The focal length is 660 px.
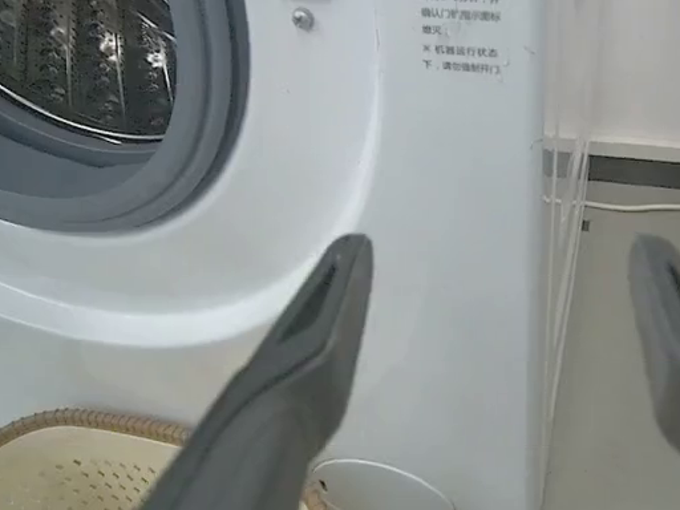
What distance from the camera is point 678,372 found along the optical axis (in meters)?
0.078

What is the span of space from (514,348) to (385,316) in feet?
0.231

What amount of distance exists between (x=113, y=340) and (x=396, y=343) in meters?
0.210

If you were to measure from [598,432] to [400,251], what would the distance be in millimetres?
394

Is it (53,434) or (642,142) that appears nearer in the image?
(53,434)

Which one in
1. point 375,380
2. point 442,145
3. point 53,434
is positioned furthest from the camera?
point 53,434

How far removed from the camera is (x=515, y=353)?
0.334 m

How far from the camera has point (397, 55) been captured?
0.797ft

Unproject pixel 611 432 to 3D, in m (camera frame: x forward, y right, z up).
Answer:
(0.591, 0.256, -0.171)

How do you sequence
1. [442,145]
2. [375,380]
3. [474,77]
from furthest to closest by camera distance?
[375,380] > [442,145] > [474,77]

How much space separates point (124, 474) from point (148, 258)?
22.5cm

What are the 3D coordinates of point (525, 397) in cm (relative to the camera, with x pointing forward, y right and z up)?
(35.8, 10.3, -8.1)

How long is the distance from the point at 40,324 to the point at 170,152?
0.702ft

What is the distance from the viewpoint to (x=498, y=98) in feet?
0.781

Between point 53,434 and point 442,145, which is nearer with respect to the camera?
point 442,145

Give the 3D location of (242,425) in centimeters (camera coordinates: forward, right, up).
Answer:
(7.8, -1.0, -1.9)

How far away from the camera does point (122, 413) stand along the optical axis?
54.9 centimetres

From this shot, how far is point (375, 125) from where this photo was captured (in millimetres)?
271

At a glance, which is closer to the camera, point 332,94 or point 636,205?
point 332,94

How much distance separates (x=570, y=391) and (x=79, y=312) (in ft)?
1.443

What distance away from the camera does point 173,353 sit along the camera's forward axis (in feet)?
1.494

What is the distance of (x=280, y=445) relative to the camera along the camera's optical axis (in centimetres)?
7.7

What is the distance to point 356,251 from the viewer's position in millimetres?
104
